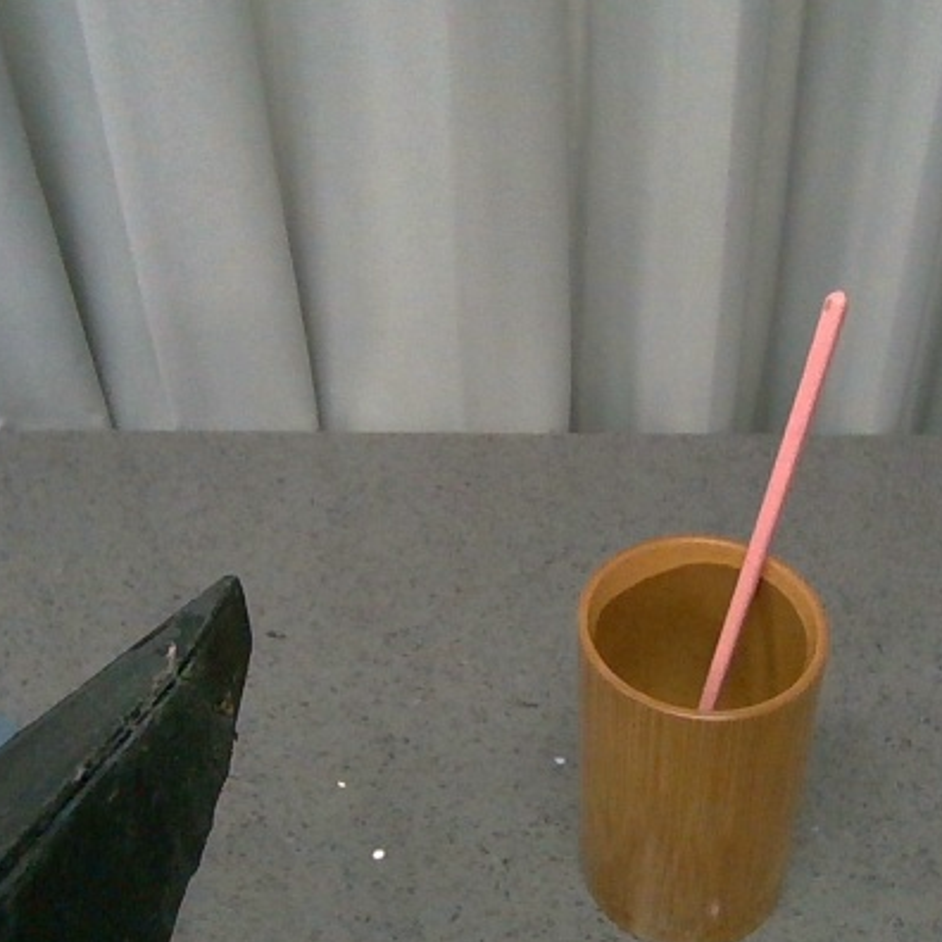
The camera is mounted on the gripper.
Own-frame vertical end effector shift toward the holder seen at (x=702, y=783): down
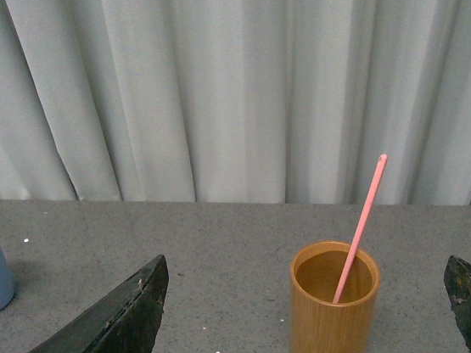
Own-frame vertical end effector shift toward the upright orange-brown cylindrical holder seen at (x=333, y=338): down
